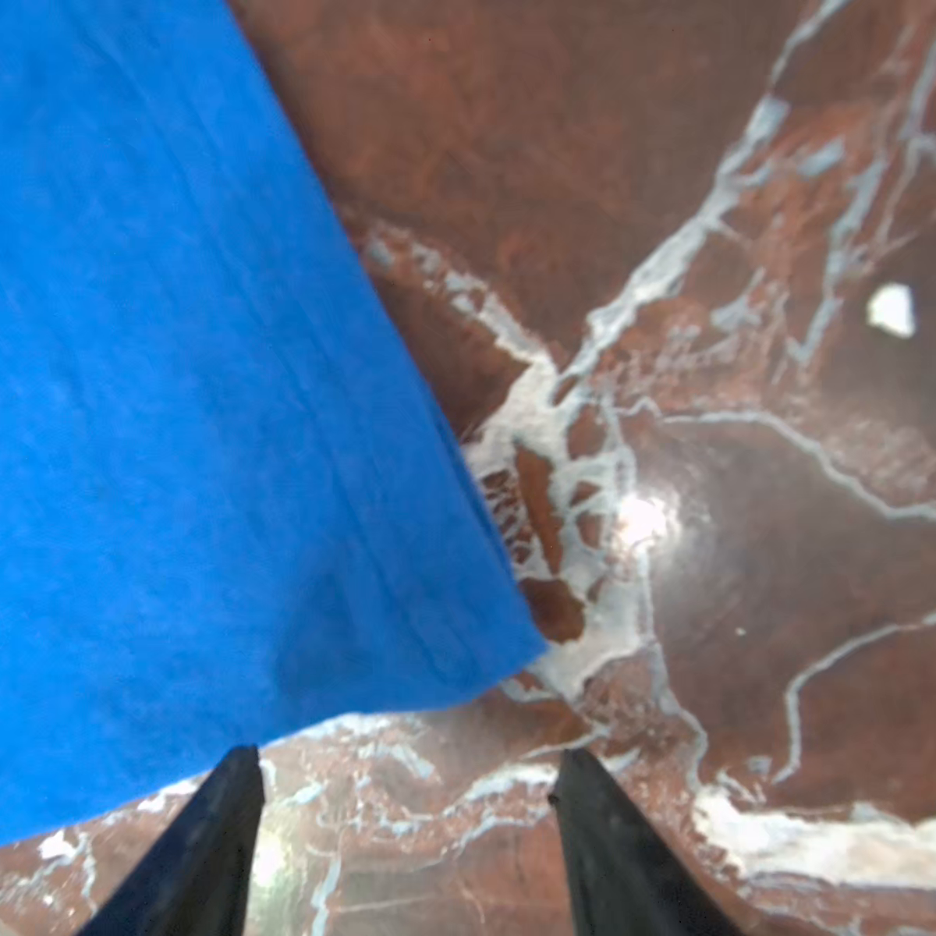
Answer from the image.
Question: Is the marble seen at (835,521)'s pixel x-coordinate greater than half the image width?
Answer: yes

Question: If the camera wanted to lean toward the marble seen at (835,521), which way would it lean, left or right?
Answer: right

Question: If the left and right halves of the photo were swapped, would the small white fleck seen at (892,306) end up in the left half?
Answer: yes

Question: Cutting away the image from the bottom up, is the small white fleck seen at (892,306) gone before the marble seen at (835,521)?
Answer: no

